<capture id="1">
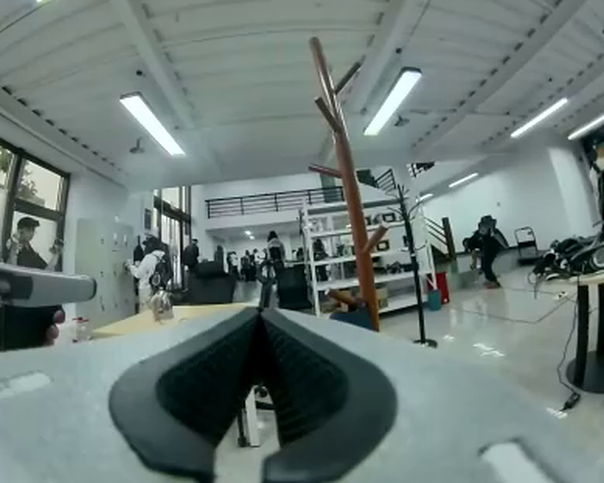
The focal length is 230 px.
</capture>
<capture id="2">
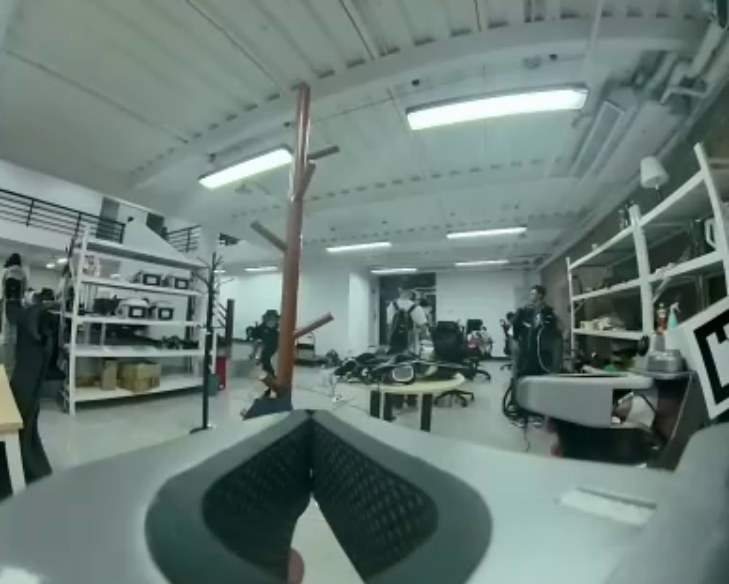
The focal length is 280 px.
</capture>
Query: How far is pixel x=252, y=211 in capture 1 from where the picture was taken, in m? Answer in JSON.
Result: {"answer_m": 5.03}
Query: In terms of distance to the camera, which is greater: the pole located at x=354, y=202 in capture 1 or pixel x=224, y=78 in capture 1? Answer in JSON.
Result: {"answer": "pixel x=224, y=78 in capture 1"}
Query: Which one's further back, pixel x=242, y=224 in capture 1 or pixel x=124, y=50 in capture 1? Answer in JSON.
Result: {"answer": "pixel x=242, y=224 in capture 1"}
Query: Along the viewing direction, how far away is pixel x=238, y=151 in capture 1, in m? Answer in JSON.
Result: {"answer_m": 3.45}
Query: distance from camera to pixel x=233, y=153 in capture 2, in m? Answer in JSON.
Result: {"answer_m": 2.59}
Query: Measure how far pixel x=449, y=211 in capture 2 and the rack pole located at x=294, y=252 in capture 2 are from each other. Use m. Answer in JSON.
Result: {"answer_m": 4.48}
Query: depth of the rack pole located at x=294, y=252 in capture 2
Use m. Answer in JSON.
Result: {"answer_m": 0.54}
